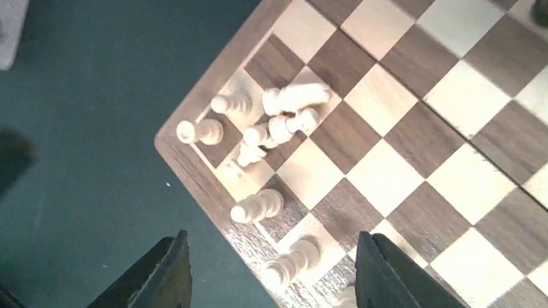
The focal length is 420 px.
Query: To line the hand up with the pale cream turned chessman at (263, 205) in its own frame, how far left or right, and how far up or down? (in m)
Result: left: 0.003 and down: 0.076
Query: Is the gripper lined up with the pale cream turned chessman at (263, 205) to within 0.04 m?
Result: no
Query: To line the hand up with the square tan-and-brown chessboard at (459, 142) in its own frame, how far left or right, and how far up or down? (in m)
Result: right: 0.095 and down: 0.034
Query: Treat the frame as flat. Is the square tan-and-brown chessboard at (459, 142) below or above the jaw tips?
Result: above
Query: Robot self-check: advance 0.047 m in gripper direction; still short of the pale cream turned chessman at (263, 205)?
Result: yes
